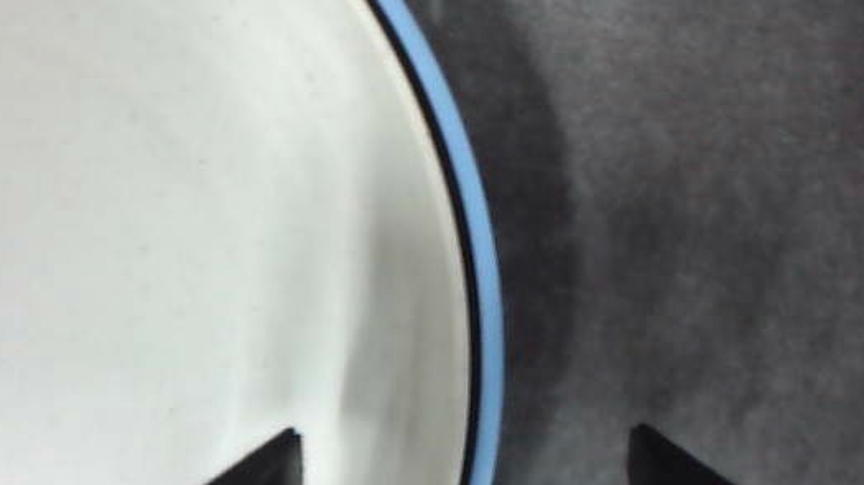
Q: Give the up/down error between the gripper's forward axis and the white plate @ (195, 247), measured in the wrist camera view. Measure in inches.
A: up: 1.0
Q: What lateral offset separates the white plate from the gripper's fingertips, in inches?
A: left: 2.1
Q: how far till the fingertips are even with the white plate
Measure in inches. Just the number.
A: 1.3
